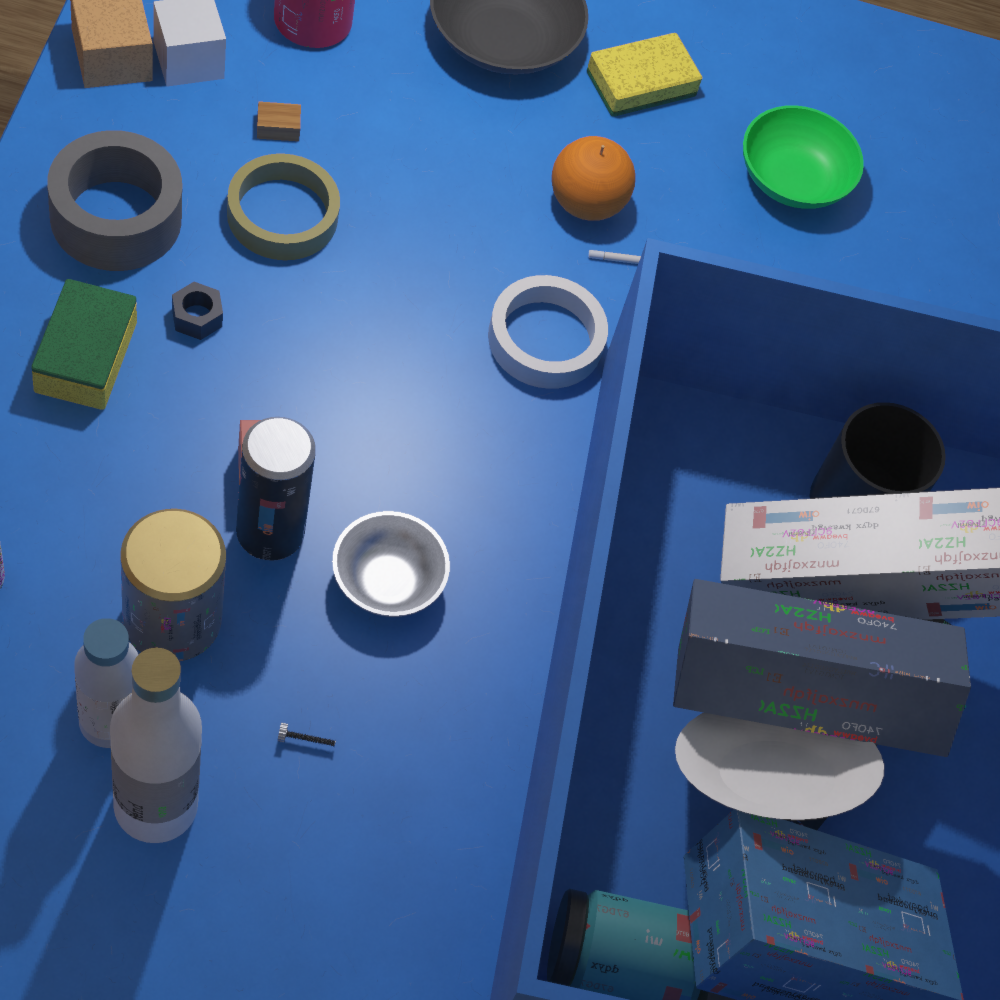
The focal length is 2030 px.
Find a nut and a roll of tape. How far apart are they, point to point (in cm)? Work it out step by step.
Nut: pixel (198, 298), depth ≈ 166.5 cm
Roll of tape: pixel (122, 166), depth ≈ 170.5 cm
Gap across the image ≈ 13.4 cm
Depth gap = 170.5 - 166.5 = 4.0 cm
Total distance = √(gap across the image² + depth gap²) = √(13.4² + 4.0²) = 14.0 cm
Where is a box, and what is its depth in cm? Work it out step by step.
Position in the image: (822, 668)
Edge pixels: (680, 641), (968, 694)
Apparent size = √((968 - 680)² + (694 - 641)²) = 293 px
Actual size ≈ 20.1 cm
Depth = focal length × actual size / apparent size = 2030 × 20.1 / 293 = 139.3 cm
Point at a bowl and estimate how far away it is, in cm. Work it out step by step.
Position in the image: (512, 31)
Edge pixels: (443, 37), (583, 37)
Apparent size = 583 - 443 = 140 px
Actual size ≈ 12.7 cm
Depth = focal length × actual size / apparent size = 2030 × 12.7 / 140 = 184.2 cm
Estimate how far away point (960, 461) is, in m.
1.71
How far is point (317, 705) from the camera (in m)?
1.51
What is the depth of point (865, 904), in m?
1.37
